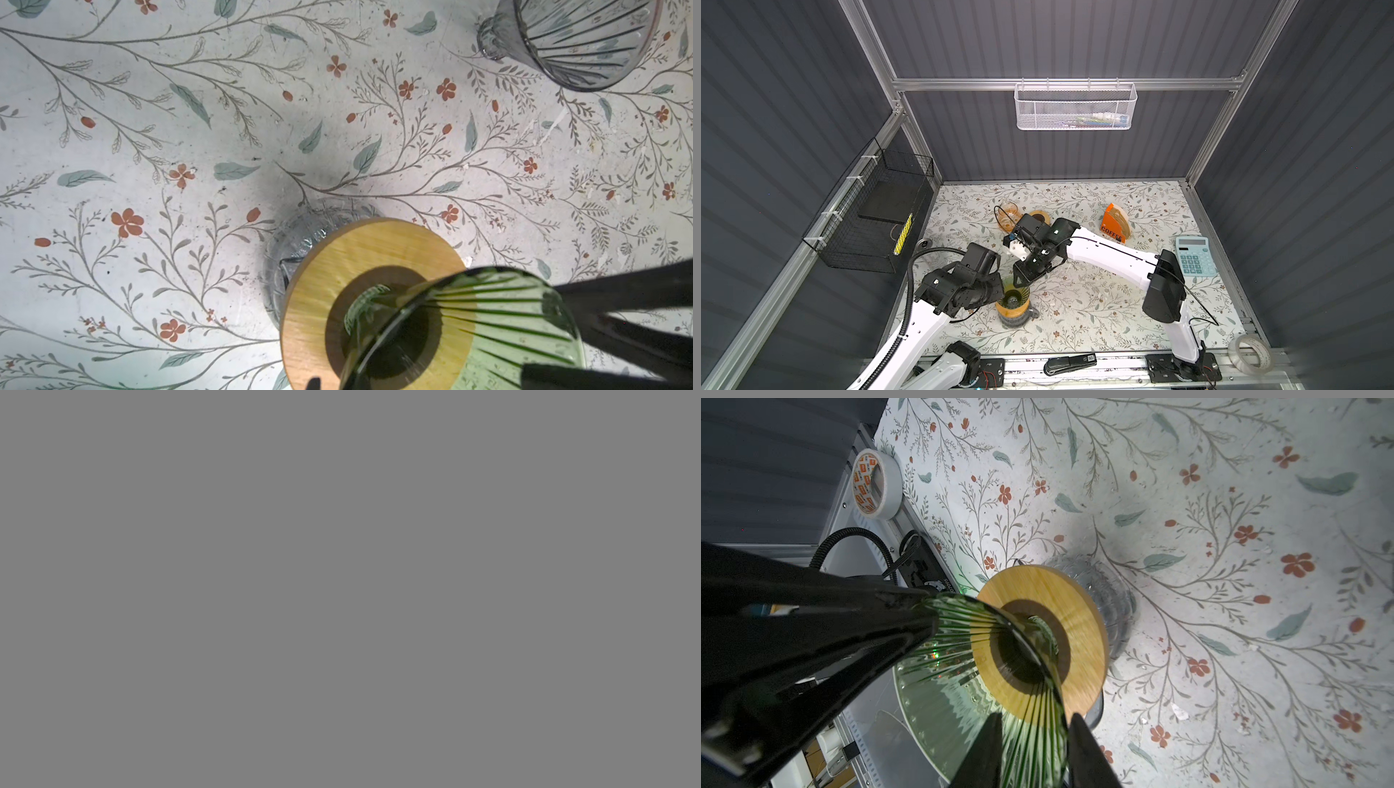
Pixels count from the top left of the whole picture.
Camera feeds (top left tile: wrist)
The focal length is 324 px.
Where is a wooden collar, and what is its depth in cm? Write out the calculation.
Location: (338, 273)
Edges: (287, 374), (417, 225)
Span in pixels = √((417 − 287)² + (374 − 225)²) = 198 px
True span ≈ 8.7 cm
Depth = focal length × true span ÷ span in pixels = 324 × 8.7 ÷ 198 = 14.2 cm
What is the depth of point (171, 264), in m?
0.230
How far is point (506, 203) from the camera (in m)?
0.292
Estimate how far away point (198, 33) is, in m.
0.216
